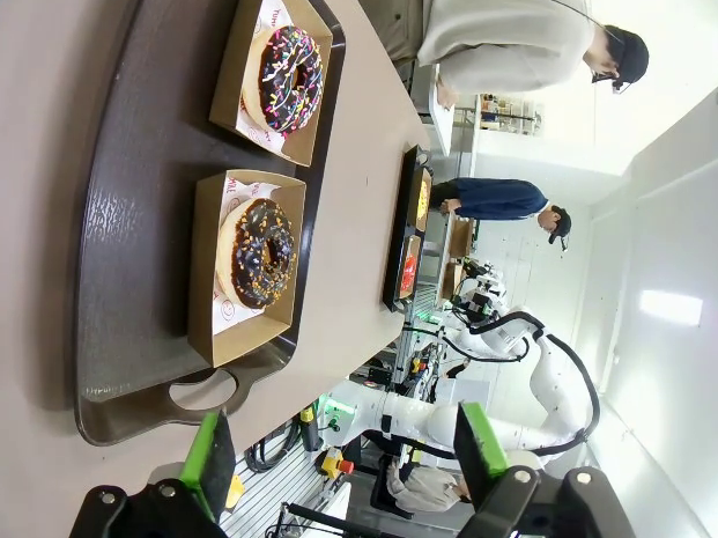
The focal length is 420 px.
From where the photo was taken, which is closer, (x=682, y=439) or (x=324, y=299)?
(x=324, y=299)

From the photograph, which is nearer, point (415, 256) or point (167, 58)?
point (167, 58)

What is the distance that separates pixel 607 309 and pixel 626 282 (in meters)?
0.421

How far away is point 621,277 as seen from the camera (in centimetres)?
368.1

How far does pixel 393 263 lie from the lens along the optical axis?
2.997ft

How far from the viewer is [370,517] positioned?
346.0cm

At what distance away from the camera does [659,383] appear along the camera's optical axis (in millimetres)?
2527

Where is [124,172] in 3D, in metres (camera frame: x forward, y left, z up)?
(0.225, 0.144, 0.060)

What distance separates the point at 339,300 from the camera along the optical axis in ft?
2.136

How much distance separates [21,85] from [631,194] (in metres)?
4.708

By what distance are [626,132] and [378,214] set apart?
184.21 inches

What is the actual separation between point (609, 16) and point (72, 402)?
4.979m

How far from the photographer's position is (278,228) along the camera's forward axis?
0.356 meters

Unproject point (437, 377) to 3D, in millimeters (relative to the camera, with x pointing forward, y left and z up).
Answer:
(3055, -595, -820)

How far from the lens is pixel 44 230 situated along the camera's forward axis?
0.179 meters

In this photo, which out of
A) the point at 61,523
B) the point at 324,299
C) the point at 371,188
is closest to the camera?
the point at 61,523

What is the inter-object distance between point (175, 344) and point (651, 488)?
3217 mm

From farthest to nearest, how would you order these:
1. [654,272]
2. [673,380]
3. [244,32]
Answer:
[654,272] → [673,380] → [244,32]

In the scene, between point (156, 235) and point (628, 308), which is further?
point (628, 308)

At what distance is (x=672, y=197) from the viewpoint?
2834mm

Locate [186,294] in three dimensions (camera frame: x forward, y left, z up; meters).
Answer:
(0.304, 0.133, -0.019)

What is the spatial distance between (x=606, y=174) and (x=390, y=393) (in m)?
4.246

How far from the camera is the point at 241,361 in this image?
1.267 feet
